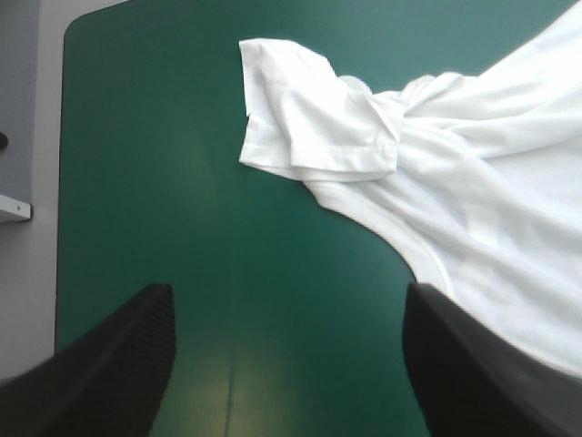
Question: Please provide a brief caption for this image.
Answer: White fabric on a dark green surface

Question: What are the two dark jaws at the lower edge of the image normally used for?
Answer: Gripping and holding objects

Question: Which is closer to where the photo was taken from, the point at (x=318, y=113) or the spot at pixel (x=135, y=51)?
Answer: the point at (x=318, y=113)

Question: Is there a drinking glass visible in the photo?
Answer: No, there is no drinking glass visible in the photo.

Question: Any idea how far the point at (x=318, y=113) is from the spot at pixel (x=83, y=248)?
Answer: ~29.4 centimetres

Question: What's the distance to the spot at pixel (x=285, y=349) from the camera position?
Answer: ~40.8 centimetres

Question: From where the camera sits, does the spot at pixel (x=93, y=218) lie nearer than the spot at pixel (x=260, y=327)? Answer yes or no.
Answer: no

